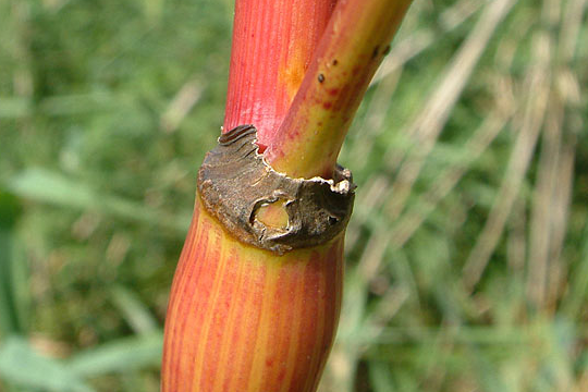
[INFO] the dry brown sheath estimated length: 0.019 metres
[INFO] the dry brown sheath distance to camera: 0.166 metres
